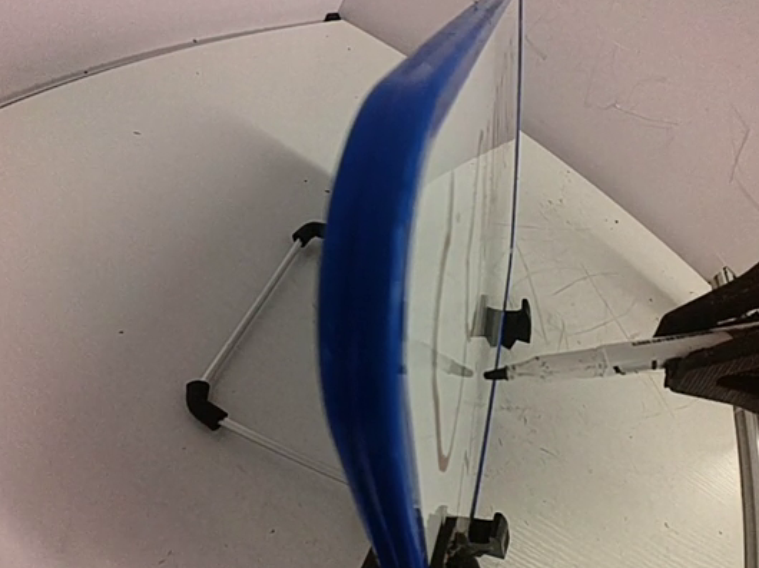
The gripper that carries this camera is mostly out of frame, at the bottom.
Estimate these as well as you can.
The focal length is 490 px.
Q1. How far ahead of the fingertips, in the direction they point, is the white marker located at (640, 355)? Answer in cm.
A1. 5.2 cm.

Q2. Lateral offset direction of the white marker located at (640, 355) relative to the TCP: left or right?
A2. Right.

